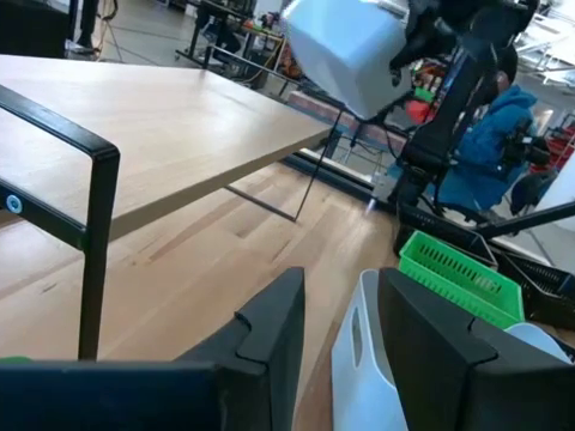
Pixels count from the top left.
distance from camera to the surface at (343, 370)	298mm
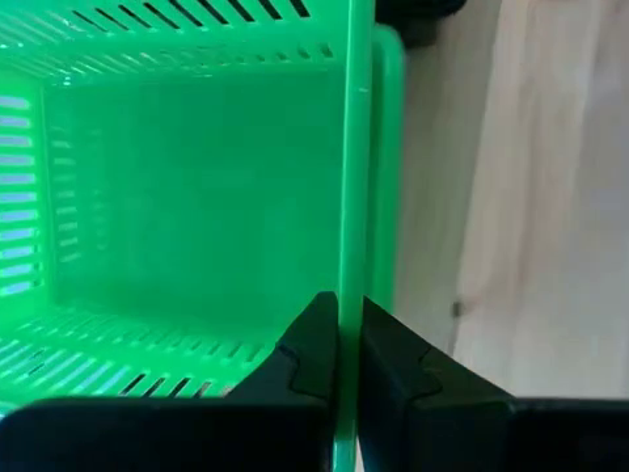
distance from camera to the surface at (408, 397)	60mm
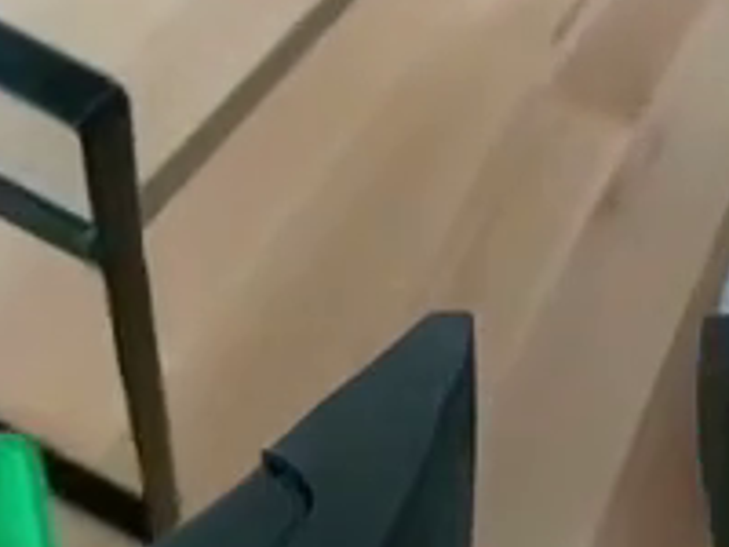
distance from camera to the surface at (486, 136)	446mm
